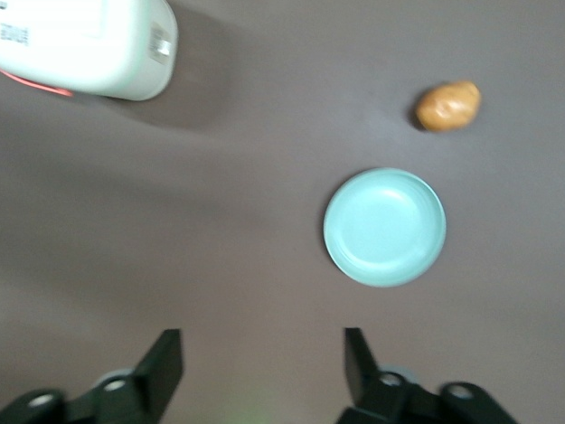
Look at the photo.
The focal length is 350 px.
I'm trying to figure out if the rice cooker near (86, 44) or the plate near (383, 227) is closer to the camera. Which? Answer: It's the rice cooker.
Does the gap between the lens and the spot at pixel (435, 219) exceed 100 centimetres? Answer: no
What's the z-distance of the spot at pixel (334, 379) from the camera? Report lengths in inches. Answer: The camera is 26.3 inches from the spot at pixel (334, 379).
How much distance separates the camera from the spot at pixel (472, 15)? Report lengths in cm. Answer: I'd estimate 51.9 centimetres.
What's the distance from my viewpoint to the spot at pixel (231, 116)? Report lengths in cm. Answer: That's 56.7 centimetres.
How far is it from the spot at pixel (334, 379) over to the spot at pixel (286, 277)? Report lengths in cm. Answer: Estimated: 22.9 centimetres.
